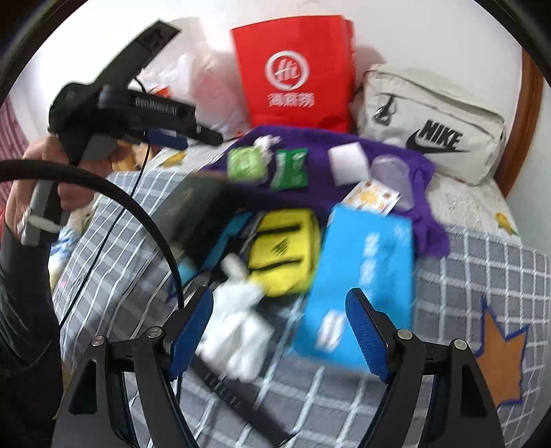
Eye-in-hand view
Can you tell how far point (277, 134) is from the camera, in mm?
403
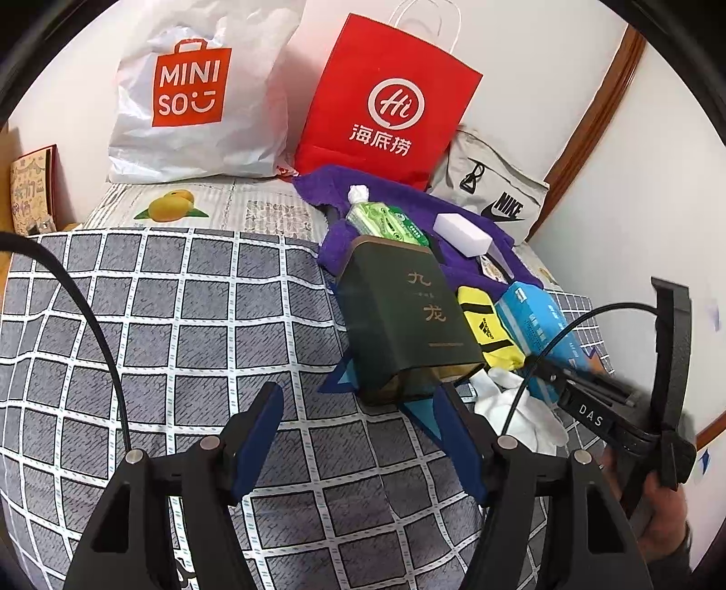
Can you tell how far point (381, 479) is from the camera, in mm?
159
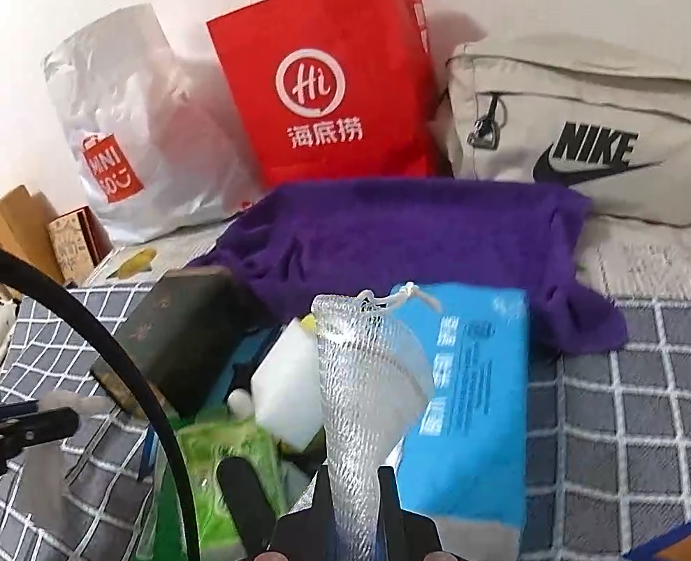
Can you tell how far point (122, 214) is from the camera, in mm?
554
